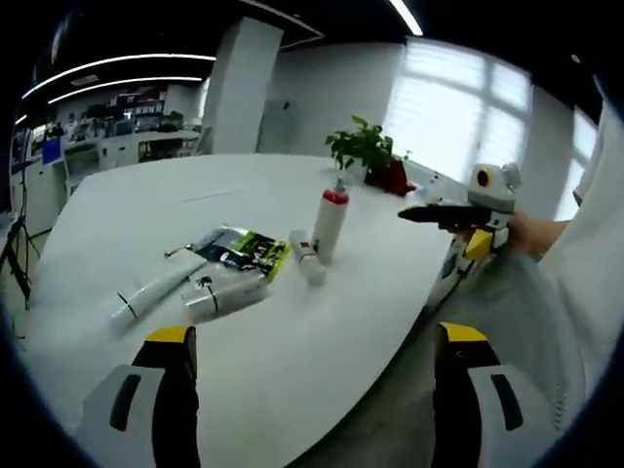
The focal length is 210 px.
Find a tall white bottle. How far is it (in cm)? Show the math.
Position in the image: (334, 200)
Endpoints: (317, 217), (343, 224)
Span in pixels = sqrt((343 - 317)^2 + (224 - 217)^2) = 27 px
Physical span: about 4.5 cm
Depth = focal length * physical span / span in pixels = 210 * 4.5 / 27 = 35.0 cm
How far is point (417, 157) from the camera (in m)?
2.15
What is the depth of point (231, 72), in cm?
197.2
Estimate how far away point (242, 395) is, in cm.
15.3
